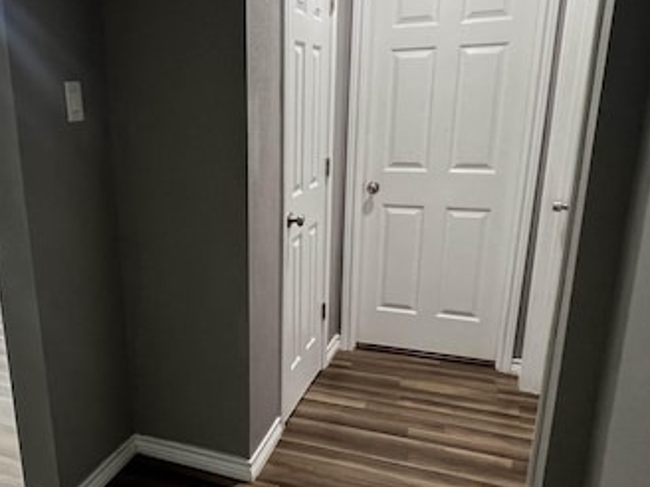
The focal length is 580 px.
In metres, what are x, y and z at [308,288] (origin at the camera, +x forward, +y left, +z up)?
(2.77, 0.09, -0.21)

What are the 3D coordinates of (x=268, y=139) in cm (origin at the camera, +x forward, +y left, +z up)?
(208, 21, 37)

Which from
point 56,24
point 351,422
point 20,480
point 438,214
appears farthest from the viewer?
point 438,214

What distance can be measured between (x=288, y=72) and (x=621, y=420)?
1523 millimetres

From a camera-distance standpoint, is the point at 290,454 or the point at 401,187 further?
the point at 401,187

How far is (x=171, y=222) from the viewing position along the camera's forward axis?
1999 mm

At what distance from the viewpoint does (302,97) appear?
245 centimetres

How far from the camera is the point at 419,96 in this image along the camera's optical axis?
3.08 meters

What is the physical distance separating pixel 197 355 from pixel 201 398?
0.59ft

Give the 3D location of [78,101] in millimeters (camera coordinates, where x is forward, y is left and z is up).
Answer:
(1772, 789, 454)

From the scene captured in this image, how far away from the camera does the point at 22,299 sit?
5.43 ft

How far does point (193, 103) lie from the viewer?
1.88 metres

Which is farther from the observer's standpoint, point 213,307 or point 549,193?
point 549,193

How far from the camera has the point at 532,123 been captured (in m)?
2.92

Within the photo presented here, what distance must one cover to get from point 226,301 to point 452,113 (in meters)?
1.64

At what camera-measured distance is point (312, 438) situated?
2.48 metres

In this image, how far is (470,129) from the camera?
3067 mm

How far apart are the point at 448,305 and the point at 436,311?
70 mm

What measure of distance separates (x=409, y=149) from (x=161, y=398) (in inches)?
70.6

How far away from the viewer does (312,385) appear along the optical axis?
294cm

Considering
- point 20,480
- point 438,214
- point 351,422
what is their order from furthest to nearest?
point 438,214 > point 351,422 > point 20,480

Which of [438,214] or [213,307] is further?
[438,214]

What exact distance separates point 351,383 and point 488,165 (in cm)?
127
